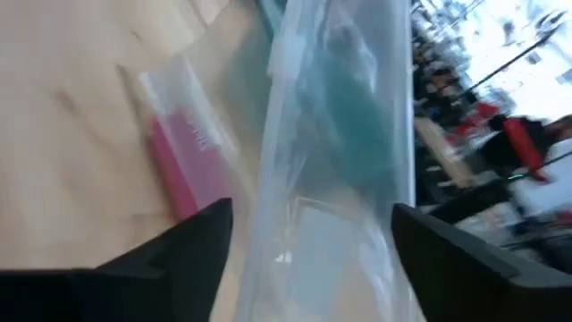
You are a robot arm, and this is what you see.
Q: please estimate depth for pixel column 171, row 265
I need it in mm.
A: 61 millimeters.
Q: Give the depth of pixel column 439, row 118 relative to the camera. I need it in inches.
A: 131.4 inches.
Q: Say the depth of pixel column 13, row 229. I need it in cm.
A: 16.7 centimeters.
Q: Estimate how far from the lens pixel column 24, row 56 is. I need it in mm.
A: 232 millimeters.
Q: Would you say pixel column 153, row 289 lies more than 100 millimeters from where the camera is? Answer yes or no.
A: No.
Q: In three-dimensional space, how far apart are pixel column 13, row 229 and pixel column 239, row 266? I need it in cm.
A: 15.6 centimeters.
